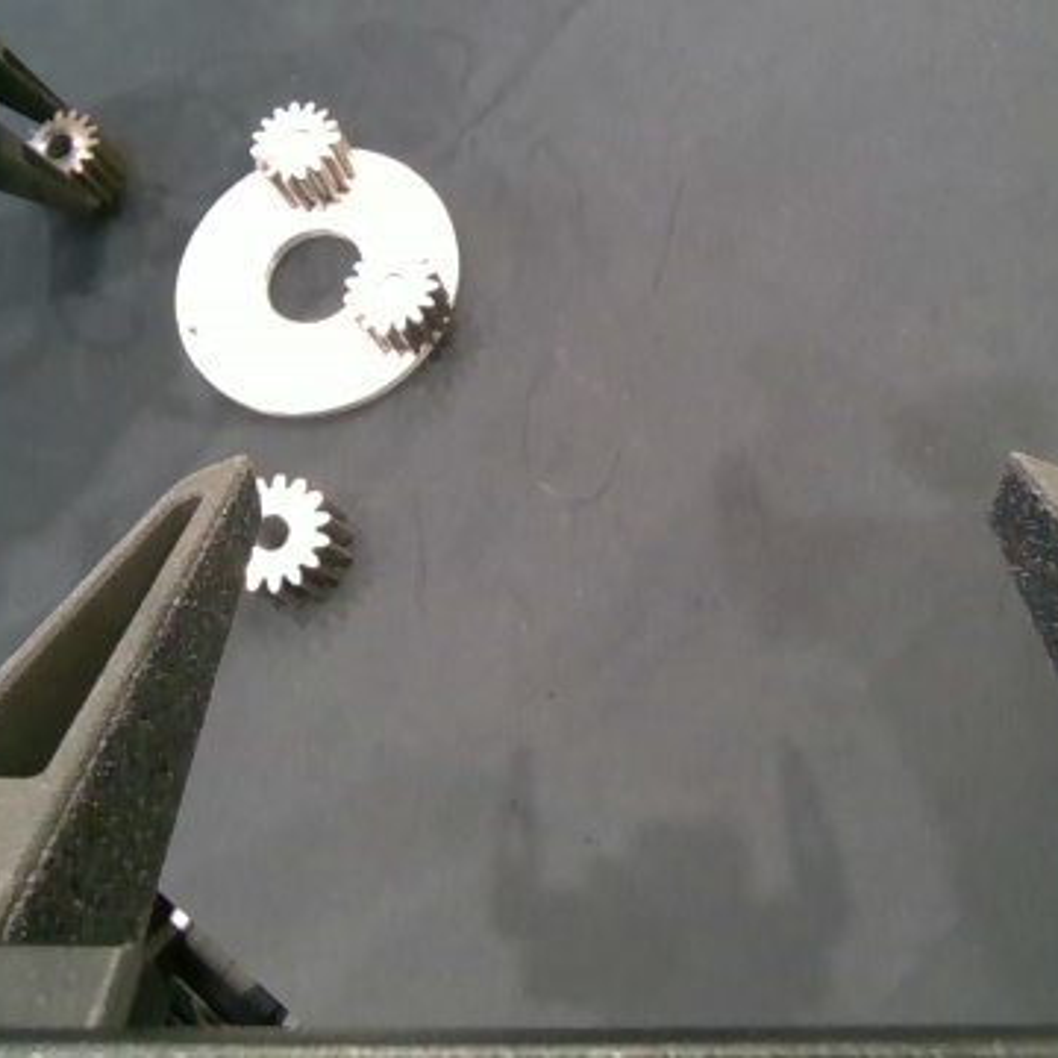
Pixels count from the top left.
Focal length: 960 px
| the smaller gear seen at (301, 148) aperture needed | 5 centimetres |
